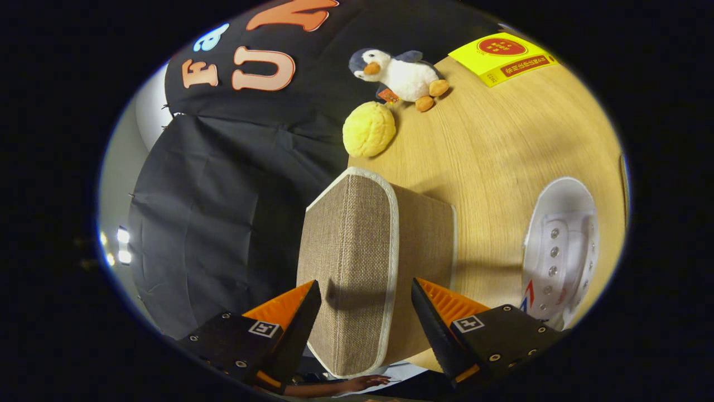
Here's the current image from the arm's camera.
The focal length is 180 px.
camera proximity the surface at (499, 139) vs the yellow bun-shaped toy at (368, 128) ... the surface at (499, 139)
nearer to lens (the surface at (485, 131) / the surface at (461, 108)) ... the surface at (485, 131)
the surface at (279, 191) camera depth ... 0.84 m
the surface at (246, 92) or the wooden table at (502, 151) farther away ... the surface at (246, 92)
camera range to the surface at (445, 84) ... 0.26 m
